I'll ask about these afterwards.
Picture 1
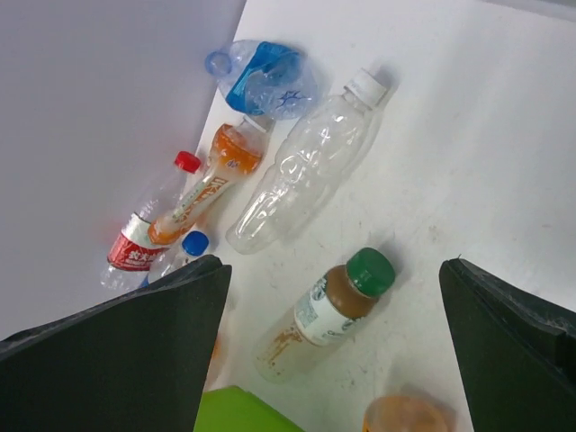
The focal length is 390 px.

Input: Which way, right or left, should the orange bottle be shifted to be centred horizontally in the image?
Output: left
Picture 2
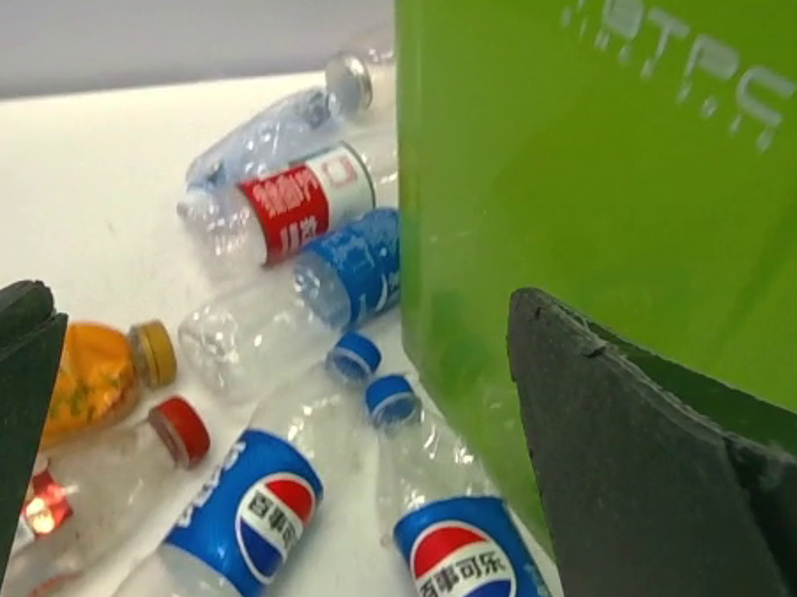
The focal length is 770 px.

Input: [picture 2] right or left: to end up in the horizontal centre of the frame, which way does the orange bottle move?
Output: right
